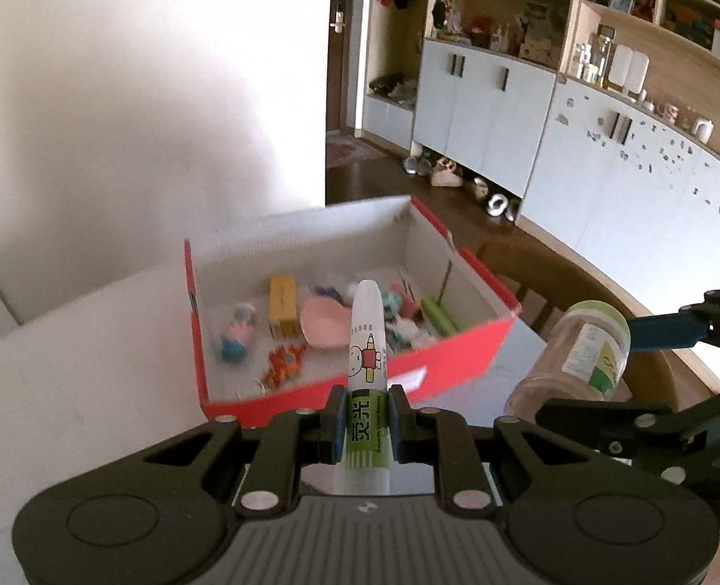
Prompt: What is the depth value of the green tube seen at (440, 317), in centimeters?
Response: 41.6

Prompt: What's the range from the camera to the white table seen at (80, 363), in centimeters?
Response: 34.9

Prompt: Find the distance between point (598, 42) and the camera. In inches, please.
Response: 49.9

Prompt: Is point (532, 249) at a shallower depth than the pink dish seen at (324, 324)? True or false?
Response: false

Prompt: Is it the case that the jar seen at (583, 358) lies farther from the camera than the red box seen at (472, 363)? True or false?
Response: false

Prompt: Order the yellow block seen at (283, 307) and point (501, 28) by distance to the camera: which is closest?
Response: yellow block seen at (283, 307)

